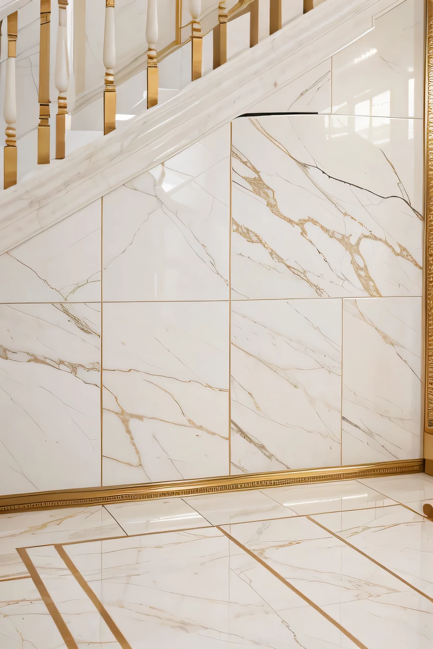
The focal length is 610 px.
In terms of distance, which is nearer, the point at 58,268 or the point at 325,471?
the point at 58,268

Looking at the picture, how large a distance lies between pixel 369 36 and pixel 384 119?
385mm

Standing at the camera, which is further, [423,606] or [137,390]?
[137,390]

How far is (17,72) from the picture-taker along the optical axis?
112 inches

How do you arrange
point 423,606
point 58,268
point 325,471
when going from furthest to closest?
point 325,471 > point 58,268 > point 423,606

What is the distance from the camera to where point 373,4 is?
280cm

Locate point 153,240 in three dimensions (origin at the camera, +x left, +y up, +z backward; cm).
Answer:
(27, 36, -260)

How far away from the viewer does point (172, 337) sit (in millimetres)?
2652

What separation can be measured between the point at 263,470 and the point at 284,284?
0.87m

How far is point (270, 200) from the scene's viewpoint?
277 cm

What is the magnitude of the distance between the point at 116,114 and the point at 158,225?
51cm

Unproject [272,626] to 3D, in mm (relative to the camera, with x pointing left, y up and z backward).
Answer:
(-153, -830, -1665)

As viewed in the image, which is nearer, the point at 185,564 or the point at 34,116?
the point at 185,564

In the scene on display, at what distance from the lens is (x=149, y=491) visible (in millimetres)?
2650

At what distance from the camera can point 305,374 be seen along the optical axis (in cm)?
288

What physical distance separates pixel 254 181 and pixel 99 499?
1553mm

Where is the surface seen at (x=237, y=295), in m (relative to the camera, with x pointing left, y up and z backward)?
(-0.09, 0.13, -2.74)

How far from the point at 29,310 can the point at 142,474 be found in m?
0.86

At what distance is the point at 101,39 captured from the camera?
2691mm

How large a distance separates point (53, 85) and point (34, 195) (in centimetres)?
79

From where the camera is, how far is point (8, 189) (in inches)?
91.0

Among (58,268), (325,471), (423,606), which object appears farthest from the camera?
(325,471)

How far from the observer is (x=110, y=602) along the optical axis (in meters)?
1.78
